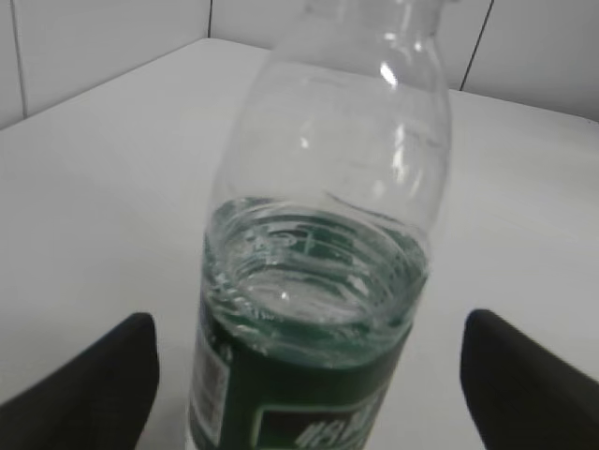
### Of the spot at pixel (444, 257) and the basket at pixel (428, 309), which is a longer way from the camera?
not found

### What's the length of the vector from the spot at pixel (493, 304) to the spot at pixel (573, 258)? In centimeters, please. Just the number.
10.2

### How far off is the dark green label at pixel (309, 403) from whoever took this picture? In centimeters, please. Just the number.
10.8

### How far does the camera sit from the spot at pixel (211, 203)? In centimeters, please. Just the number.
31.6

